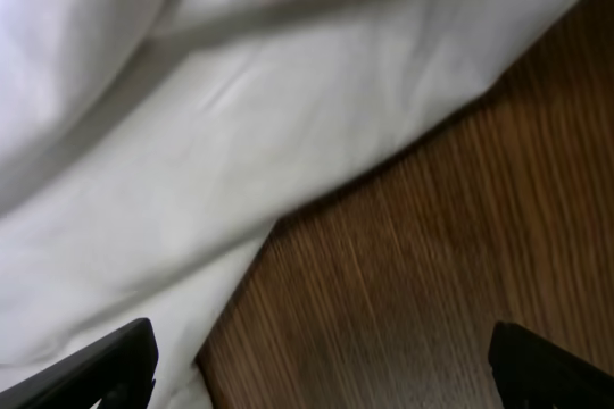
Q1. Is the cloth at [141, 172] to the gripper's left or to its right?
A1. left

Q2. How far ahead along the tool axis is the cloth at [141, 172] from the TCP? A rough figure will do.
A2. 4 cm

